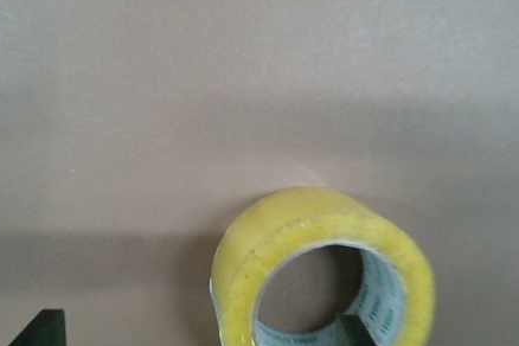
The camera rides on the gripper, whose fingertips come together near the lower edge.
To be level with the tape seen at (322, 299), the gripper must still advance 0.106m.
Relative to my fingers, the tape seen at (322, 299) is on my right.
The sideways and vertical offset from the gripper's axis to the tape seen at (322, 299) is 0.065m right and 0.027m down.
